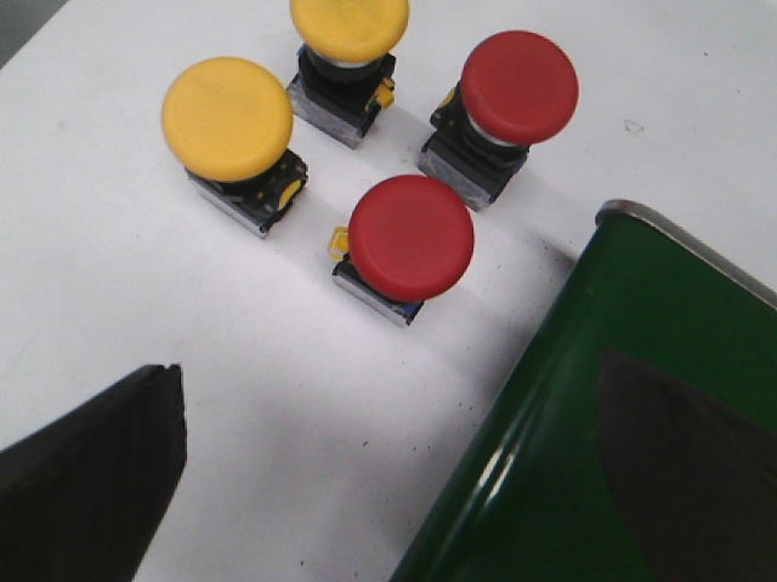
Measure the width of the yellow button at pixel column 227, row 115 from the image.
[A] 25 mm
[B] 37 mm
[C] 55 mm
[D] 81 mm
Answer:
B
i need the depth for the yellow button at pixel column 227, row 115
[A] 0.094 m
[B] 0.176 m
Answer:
B
